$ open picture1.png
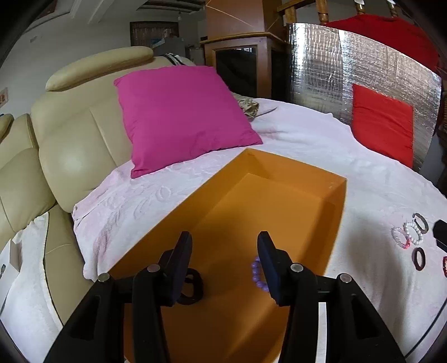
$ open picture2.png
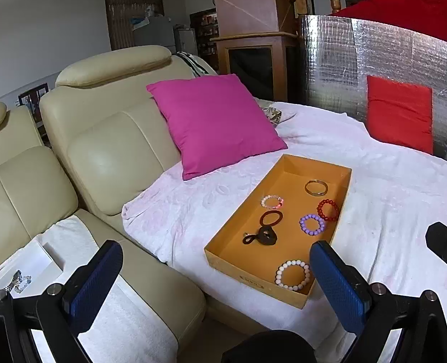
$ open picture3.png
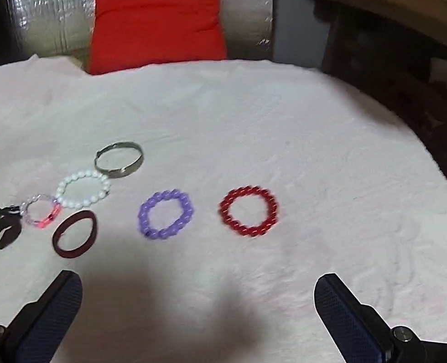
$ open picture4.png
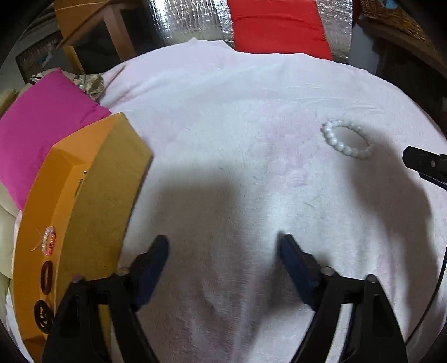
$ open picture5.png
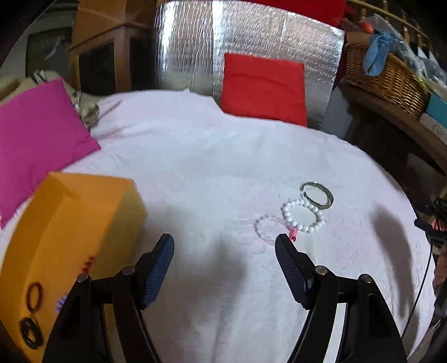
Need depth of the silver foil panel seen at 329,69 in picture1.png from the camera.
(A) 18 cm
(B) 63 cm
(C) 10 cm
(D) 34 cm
(B)

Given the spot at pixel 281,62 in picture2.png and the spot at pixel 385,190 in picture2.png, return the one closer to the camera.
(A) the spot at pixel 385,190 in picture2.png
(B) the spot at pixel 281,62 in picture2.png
(A)

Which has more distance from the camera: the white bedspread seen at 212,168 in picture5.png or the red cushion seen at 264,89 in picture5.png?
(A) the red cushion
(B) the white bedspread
(A)

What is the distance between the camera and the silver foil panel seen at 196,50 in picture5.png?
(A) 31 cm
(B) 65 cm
(B)

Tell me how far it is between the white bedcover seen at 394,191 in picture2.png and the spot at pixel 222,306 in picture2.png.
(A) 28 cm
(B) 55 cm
(B)

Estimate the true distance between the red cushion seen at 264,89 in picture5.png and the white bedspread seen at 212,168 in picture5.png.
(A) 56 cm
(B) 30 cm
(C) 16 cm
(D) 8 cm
(A)

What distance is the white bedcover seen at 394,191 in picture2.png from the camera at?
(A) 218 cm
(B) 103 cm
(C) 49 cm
(C)

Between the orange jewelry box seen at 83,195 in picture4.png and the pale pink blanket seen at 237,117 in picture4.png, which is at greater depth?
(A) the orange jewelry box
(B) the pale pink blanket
(B)

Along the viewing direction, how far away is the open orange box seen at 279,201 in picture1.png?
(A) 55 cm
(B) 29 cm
(B)

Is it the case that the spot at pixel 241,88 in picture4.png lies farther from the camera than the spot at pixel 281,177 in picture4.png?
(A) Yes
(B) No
(A)

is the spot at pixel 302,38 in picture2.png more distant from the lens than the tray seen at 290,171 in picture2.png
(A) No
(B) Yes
(B)

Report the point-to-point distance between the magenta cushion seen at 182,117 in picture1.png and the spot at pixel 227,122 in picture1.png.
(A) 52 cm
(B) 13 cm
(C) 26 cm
(B)

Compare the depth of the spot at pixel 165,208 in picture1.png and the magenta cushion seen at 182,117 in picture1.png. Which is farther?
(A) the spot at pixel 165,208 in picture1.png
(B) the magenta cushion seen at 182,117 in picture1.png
(B)

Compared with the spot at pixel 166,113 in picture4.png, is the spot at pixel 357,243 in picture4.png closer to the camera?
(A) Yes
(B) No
(A)

